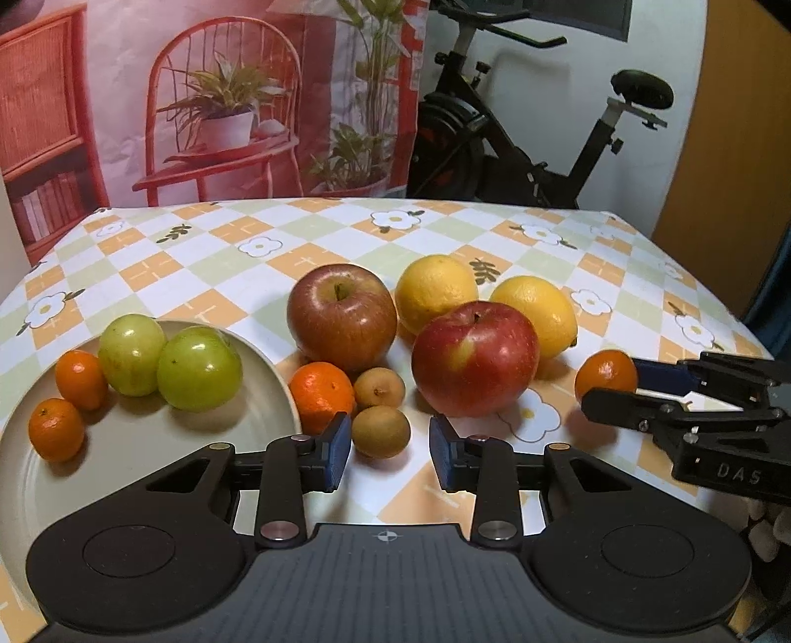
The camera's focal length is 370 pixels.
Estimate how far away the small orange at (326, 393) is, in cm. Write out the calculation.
Real span ≈ 3.1 cm
Edges: (295, 404), (352, 386)
Apparent span = √((352 - 295)² + (404 - 386)²) = 60 px
Distance = focal length × real span / apparent span = 370 × 3.1 / 60 = 19.1 cm
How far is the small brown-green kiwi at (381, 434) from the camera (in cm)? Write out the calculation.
Real span ≈ 2.6 cm
Edges: (381, 406), (381, 458)
Apparent span = 458 - 406 = 52 px
Distance = focal length × real span / apparent span = 370 × 2.6 / 52 = 18.5 cm
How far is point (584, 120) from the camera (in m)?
1.07
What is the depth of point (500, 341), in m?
0.17
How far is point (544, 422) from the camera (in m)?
0.21
